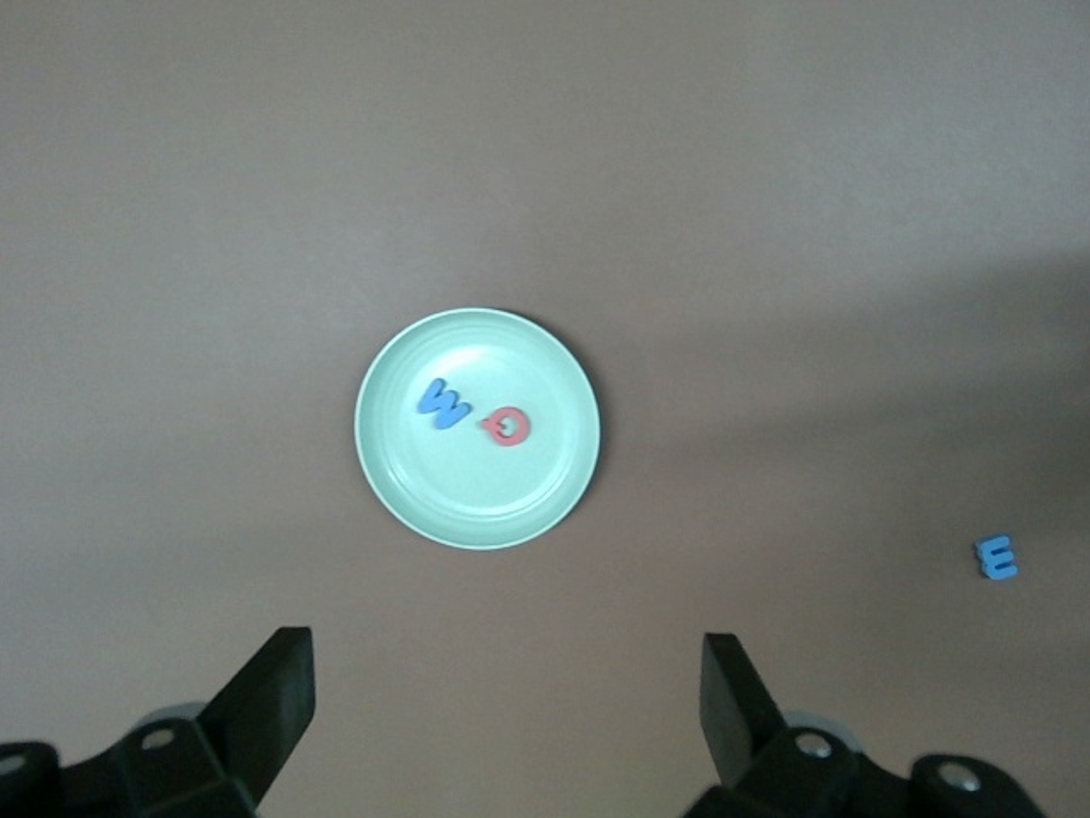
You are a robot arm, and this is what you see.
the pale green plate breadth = 8 inches
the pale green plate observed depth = 22 inches
